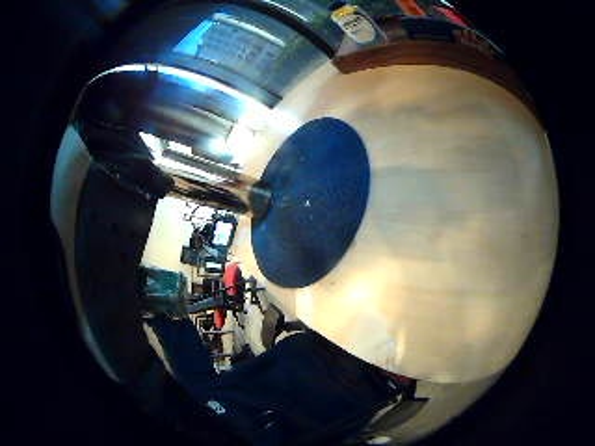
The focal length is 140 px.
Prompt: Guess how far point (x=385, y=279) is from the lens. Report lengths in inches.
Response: ~4.0 in

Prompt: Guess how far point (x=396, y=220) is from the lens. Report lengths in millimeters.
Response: ~109 mm

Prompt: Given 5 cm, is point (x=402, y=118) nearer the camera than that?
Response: no

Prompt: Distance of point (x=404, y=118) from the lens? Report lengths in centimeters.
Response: ~11.4 cm

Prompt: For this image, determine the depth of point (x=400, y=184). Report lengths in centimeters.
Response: ~11.2 cm

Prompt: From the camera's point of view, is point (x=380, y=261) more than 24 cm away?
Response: no

